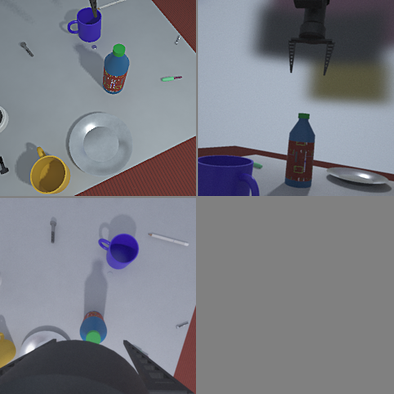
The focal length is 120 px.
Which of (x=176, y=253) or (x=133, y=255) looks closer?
(x=133, y=255)

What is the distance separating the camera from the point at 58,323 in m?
0.420

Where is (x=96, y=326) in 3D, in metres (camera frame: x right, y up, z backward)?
(-0.003, -0.069, -0.278)

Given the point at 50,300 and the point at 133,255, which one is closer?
the point at 133,255

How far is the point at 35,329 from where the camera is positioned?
16.46 inches

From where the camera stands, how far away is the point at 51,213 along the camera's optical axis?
1.352ft

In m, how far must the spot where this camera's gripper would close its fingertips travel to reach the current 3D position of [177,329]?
0.410

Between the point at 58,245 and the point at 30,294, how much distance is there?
0.620 ft

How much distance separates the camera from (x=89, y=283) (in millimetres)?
421

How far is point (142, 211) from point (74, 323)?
0.450 metres

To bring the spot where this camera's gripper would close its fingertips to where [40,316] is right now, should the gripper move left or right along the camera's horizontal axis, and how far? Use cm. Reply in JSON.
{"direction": "left", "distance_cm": 18.5}

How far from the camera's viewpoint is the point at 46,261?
0.415 metres

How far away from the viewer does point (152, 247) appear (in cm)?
42.6

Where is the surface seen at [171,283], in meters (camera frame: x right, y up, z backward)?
(0.256, 0.044, -0.430)

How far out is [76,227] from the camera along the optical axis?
0.416 meters

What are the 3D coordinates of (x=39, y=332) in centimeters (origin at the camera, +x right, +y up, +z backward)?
(-19.1, -11.8, -40.2)

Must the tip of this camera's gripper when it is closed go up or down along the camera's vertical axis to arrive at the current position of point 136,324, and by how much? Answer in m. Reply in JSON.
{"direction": "down", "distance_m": 0.045}

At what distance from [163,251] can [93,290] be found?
0.277 metres

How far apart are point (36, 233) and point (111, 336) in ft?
1.403

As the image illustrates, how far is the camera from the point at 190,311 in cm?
43.5

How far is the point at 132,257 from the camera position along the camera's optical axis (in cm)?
38.8

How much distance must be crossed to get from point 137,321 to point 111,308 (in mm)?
103

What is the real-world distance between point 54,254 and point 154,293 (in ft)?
1.196

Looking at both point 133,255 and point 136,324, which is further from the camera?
point 136,324

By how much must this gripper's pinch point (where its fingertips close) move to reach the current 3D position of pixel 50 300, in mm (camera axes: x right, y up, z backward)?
(-150, 39, -268)
